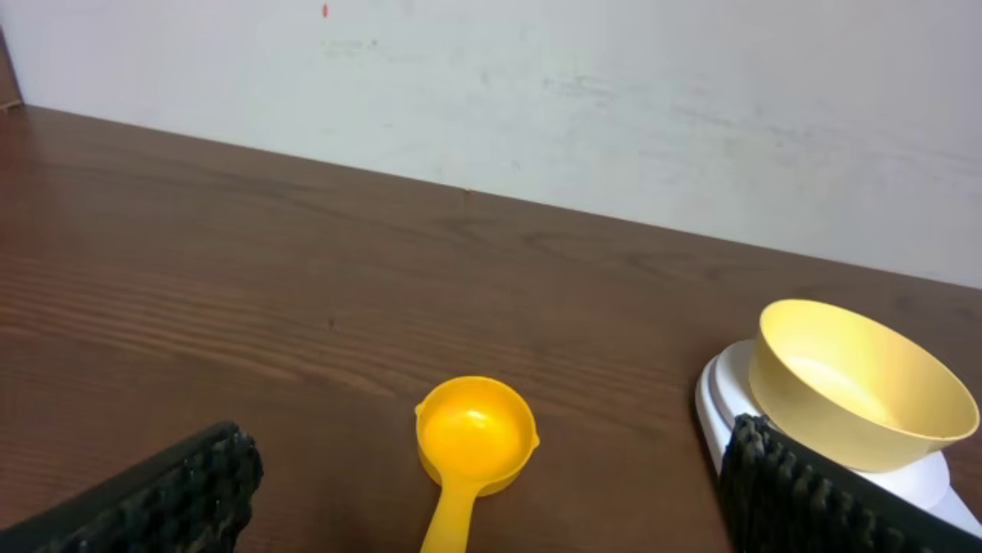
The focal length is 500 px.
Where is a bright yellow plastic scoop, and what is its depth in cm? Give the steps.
Position in the image: (476, 423)
Opposite edges: (424, 466), (525, 462)
Apparent size = sqrt((525 - 424)^2 + (466 - 462)^2) = 101 px
Actual size ≈ 5.4 cm
Distance = focal length * actual size / apparent size = 500 * 5.4 / 101 = 26.7 cm
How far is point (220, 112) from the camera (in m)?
0.571
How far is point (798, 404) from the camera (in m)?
0.279
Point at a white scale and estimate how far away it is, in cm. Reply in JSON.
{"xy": [918, 483], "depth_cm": 28.5}
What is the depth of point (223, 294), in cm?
36.9
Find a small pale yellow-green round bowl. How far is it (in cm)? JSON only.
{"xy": [853, 390], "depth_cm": 33.8}
